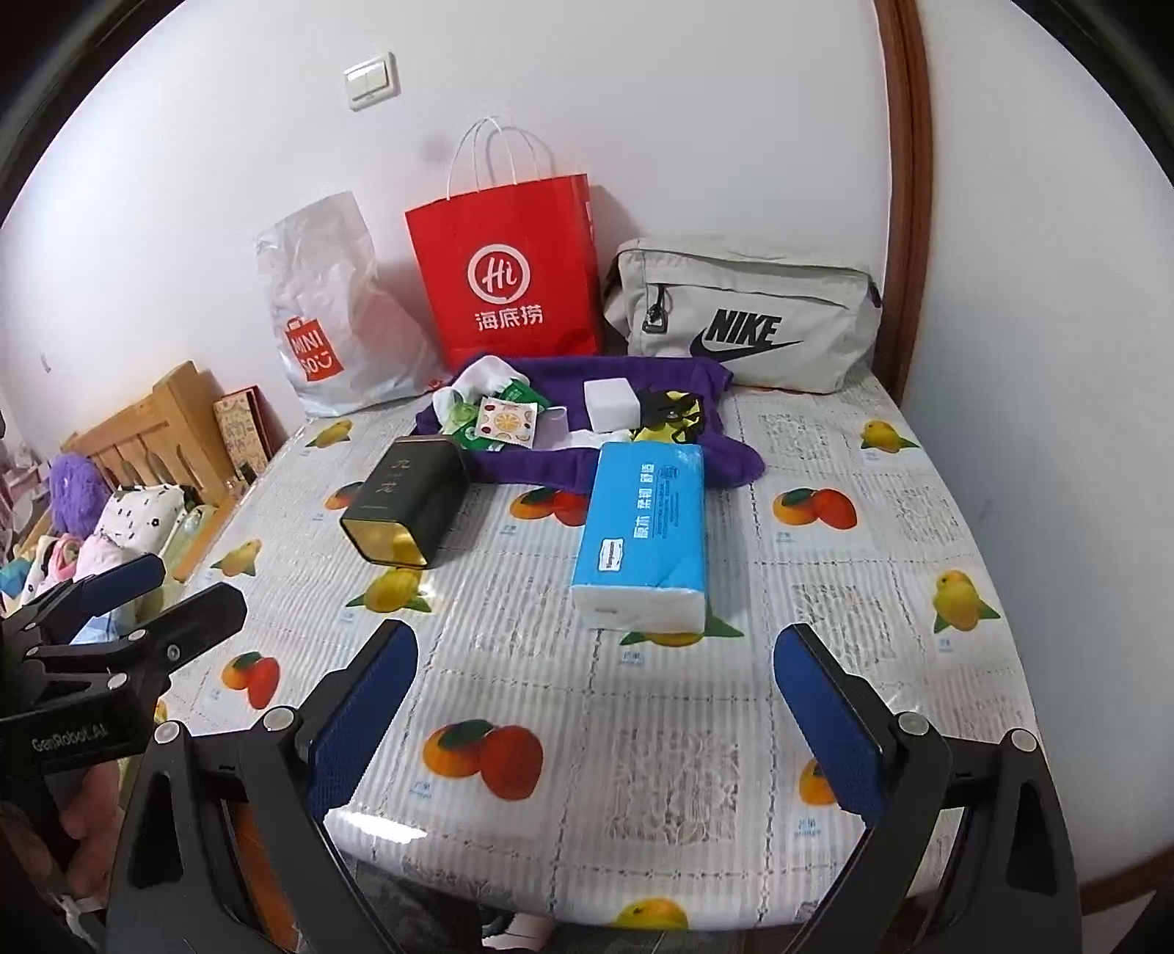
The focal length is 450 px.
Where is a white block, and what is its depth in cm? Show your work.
Pixel: (613, 405)
Edges: (586, 407), (638, 401)
Apparent span = sqrt((638 - 586)**2 + (407 - 401)**2) = 52 px
Physical span ~ 5.7 cm
Distance = focal length * physical span / apparent span = 450 * 5.7 / 52 = 49.3 cm
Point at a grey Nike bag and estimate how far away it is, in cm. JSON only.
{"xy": [784, 319], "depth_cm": 49.1}
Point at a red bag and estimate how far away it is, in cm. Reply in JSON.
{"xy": [507, 256], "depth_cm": 51.7}
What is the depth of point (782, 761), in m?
0.23
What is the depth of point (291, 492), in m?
0.50
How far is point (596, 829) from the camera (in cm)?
21.7
